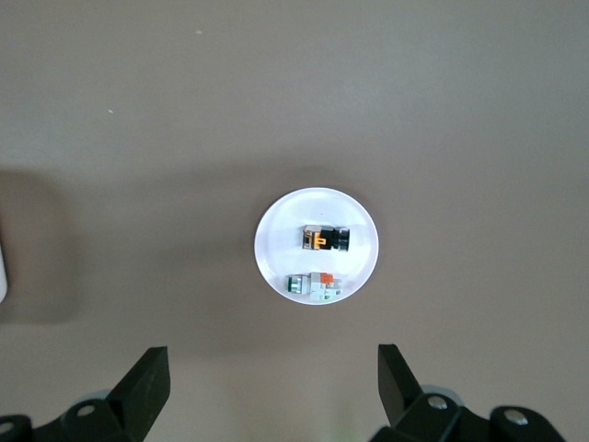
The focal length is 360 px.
From where this photo was taken, how far away is pixel (381, 193)?
a. 0.920 metres b. 0.528 metres
b
closer to camera: pixel (365, 387) or pixel (399, 205)?
a. pixel (399, 205) b. pixel (365, 387)
a
Work out how far pixel (236, 244) is from pixel (381, 193).
a. 0.473 metres b. 0.956 metres c. 0.234 metres d. 0.116 metres
c
How far away from the viewer does pixel (342, 374) sit?
a. 1.140 metres b. 0.609 metres
b
